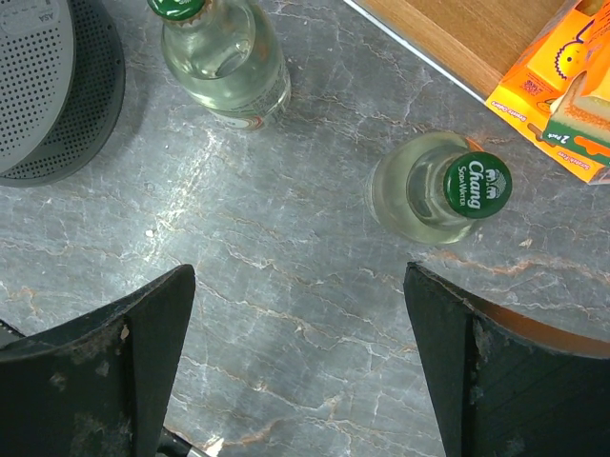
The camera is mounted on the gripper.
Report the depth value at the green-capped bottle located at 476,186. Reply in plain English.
Around 14.6 cm.
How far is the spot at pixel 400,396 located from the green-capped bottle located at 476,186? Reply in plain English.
Estimated: 24.6 cm.
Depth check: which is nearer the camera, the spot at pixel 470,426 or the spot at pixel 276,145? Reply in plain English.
The spot at pixel 470,426, by the look of it.
